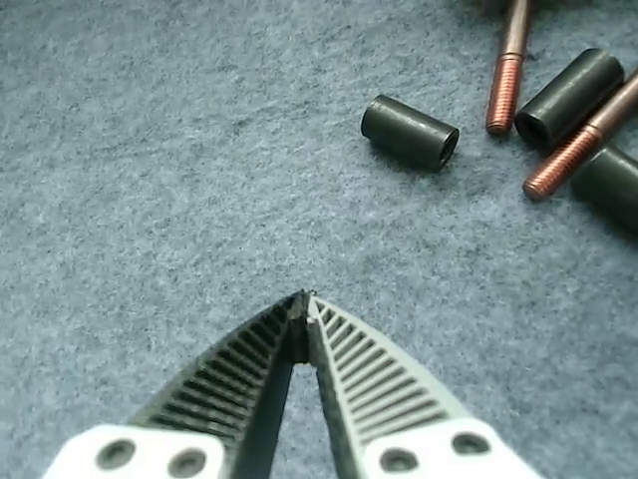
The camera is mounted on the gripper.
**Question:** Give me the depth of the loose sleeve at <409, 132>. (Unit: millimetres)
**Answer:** 169 mm

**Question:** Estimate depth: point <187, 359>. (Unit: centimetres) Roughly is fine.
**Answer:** 18 cm

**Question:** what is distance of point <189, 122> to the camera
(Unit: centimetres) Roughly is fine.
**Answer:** 21 cm

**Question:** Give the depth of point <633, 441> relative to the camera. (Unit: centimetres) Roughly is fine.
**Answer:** 14 cm

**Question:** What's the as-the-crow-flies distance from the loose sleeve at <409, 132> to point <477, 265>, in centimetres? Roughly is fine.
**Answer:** 6 cm

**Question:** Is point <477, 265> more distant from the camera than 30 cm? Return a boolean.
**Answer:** false

